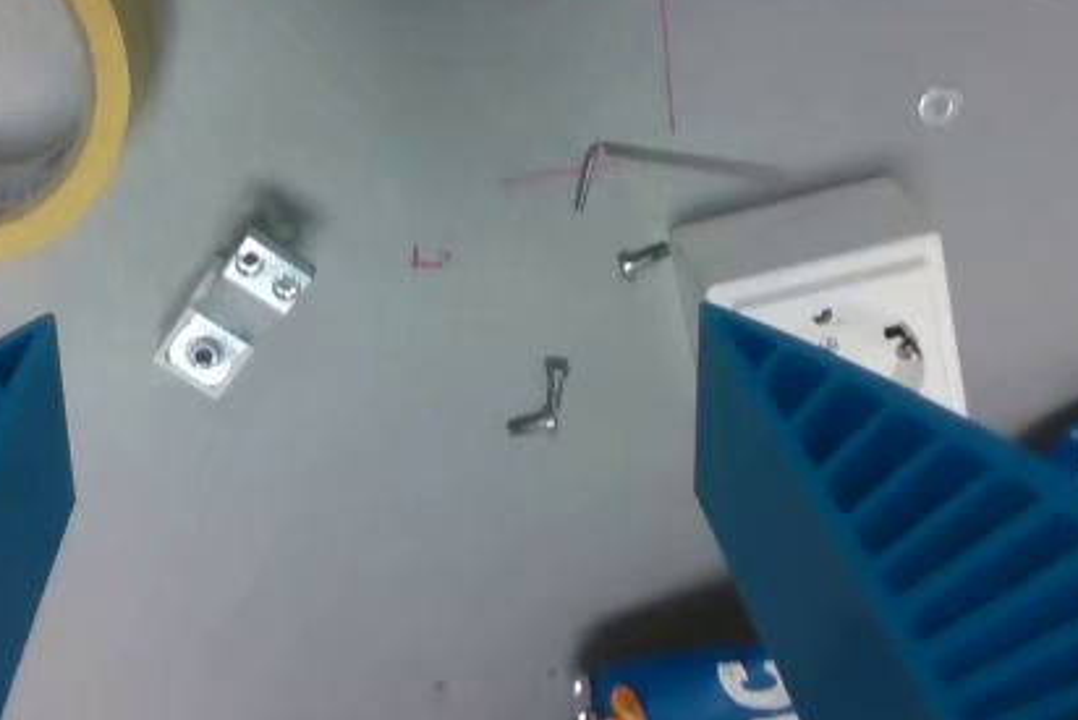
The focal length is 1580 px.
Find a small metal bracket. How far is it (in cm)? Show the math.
Pixel: (257, 284)
Opposite edges: (199, 284), (259, 334)
Size in pixels = √((259 − 199)² + (334 − 284)²) = 78 px
Physical size ≈ 2.2 cm
Distance from the camera = focal length × physical size / size in pixels = 1580 × 2.2 / 78 = 44.6 cm
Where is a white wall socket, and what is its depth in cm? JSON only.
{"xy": [838, 270], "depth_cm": 41.4}
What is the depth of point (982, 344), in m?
0.471
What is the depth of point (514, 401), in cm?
47.6
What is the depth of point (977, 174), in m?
0.452
